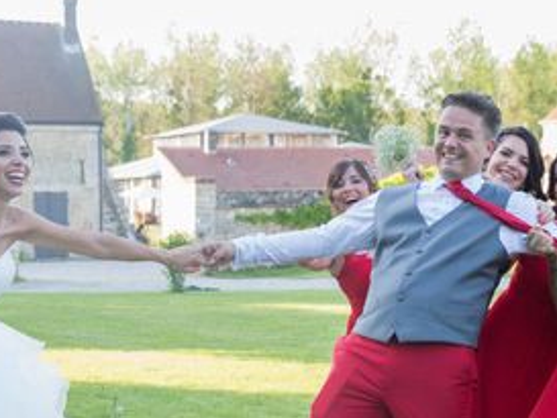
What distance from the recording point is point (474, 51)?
73.0 meters

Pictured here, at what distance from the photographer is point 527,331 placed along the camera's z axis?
5896 mm

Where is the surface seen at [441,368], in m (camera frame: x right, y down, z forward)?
(0.70, 0.68, 5.34)

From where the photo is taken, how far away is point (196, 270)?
6.41m

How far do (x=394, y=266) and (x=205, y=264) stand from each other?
120 cm

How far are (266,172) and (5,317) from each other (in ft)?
110

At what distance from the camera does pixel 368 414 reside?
17.8 feet

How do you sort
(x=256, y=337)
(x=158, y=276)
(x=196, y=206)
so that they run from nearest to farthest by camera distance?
(x=256, y=337)
(x=158, y=276)
(x=196, y=206)

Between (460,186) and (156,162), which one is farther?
(156,162)

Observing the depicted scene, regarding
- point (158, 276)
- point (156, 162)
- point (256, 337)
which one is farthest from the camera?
point (156, 162)

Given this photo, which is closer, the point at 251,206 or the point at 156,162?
the point at 251,206

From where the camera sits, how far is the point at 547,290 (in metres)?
5.78

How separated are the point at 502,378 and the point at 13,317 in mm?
16697

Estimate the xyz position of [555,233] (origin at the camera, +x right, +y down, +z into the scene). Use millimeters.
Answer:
(1201, 105, 5425)

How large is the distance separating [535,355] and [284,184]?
47077mm

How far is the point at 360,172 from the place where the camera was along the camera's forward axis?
6.64 m

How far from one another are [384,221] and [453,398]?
0.85m

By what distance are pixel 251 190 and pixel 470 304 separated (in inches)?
1808

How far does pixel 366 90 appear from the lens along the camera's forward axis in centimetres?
7227

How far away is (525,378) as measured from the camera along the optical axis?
19.3ft

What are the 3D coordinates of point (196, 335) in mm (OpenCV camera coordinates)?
(-1208, 1876, 18715)

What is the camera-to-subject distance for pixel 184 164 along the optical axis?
180ft

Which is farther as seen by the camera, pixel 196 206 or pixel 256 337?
pixel 196 206
